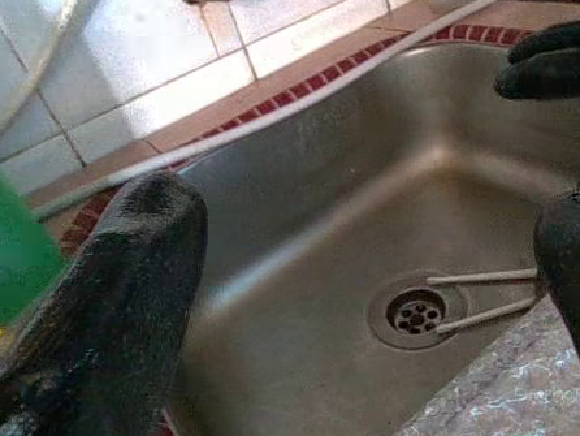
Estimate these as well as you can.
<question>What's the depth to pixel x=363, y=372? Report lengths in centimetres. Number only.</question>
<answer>42.1</answer>
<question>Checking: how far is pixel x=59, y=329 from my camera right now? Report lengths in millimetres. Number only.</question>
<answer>62</answer>
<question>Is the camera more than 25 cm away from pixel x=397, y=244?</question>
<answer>yes</answer>
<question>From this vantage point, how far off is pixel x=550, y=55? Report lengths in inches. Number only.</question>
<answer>11.1</answer>
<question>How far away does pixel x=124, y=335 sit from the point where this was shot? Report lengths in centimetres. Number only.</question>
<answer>6.8</answer>
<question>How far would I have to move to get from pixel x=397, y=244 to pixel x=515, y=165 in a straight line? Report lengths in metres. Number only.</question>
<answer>0.146</answer>
